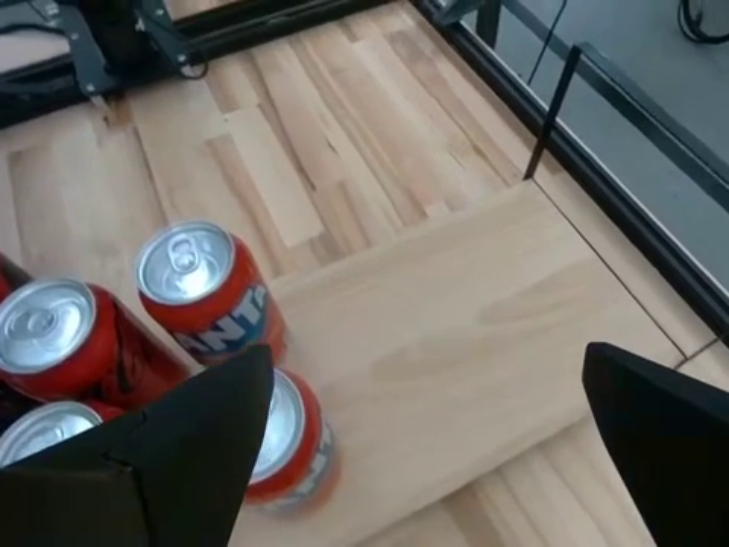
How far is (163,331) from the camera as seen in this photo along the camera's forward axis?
423 mm

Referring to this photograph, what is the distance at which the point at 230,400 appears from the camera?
0.278 ft

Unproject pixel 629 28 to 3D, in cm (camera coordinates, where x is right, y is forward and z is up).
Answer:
(104.8, 189.2, 96.9)

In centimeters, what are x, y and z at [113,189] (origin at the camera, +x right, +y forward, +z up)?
(-26.2, 52.7, 8.8)

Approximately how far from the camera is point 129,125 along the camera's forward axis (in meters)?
0.574

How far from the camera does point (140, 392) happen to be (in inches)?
11.75

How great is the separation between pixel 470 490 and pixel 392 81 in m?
0.454

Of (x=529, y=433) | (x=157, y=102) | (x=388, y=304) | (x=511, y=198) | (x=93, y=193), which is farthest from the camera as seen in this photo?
(x=157, y=102)

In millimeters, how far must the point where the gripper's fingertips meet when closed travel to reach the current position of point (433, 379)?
257

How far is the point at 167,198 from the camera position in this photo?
51.6 centimetres

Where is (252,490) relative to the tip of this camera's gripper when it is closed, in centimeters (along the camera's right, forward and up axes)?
(-6.4, 10.7, -7.5)

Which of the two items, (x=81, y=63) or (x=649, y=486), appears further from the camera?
(x=81, y=63)

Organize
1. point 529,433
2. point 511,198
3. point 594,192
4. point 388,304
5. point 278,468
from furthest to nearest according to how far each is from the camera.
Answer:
1. point 594,192
2. point 511,198
3. point 388,304
4. point 529,433
5. point 278,468

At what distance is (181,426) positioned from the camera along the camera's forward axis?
0.232ft

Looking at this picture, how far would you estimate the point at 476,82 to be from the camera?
0.578 metres

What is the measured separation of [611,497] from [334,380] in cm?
21.7

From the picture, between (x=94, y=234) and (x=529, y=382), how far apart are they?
0.428 metres

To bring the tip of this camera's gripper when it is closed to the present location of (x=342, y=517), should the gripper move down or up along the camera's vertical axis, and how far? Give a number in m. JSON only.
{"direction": "down", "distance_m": 0.136}

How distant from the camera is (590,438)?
0.365m

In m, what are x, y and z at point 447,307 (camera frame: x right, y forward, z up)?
(0.065, 0.385, -0.027)

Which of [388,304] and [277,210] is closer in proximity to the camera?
[388,304]

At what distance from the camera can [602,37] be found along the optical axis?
1.878 metres

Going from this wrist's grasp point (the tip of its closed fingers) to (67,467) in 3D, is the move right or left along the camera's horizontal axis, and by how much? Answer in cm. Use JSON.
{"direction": "left", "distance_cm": 5.1}

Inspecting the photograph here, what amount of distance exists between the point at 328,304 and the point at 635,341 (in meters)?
0.236

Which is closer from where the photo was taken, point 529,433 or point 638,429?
point 638,429

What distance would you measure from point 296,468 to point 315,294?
0.189 m

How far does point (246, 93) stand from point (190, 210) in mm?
176
